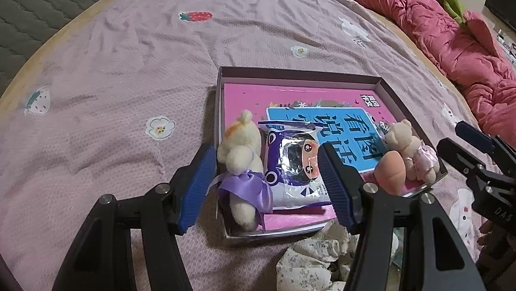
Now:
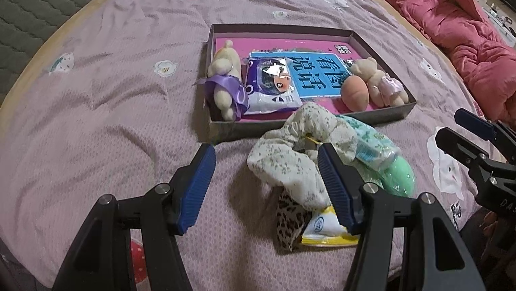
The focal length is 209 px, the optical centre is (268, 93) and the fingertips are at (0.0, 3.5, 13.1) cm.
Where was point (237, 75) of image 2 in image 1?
[258, 167]
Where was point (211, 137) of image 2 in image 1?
[225, 243]
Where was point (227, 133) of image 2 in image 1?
[246, 242]
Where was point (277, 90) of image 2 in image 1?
[307, 177]
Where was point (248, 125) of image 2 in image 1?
[274, 235]
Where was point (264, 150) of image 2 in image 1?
[297, 276]
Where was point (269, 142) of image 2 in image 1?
[302, 261]
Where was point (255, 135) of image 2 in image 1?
[280, 240]
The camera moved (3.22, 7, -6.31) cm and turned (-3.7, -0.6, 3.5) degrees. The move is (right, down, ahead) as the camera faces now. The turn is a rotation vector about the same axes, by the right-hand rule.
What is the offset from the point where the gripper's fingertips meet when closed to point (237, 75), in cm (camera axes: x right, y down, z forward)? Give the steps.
In image 1: (258, 167)
Lens distortion: small
Corrected for the turn = (258, 167) rotated by (3.7, 0.6, -3.5) degrees = (264, 153)
Parallax in y = 153 - 75 = 78 px
Pixels from centre = 153 - 93 = 60 px
Depth = (focal length · move down - pixels from centre · move ahead) / parallax = (209 · 7 - 60 · (-6.31)) / 78 = (1463 - (-378.6)) / 78 = 1841.6 / 78 = 23.6 cm
Right of the camera = (x - centre x) · depth / focal length = (237 - 268) · 23.6 / 209 = -3.5 cm
Down from the camera = (y - centre y) · depth / focal length = (75 - 93) · 23.6 / 209 = -2.0 cm
Offset = (right, down, depth) - fingertips = (-3.5, -2.0, 23.6) - (0.0, 3.5, 13.1) = (-3.5, -5.5, 10.5) cm
If I closed now, would that point be between the fingertips? no
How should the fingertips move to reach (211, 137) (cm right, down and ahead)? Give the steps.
In image 1: (225, 243)
Lens distortion: too large to triangulate
Depth by eye ≈ 20.7 cm
Right of the camera ≈ -5.9 cm
Down from the camera ≈ 4.6 cm
Offset = (right, down, depth) - fingertips = (-5.9, 4.6, 20.7) - (0.0, 3.5, 13.1) = (-5.9, 1.1, 7.6) cm
If I closed now, would that point be between the fingertips? no
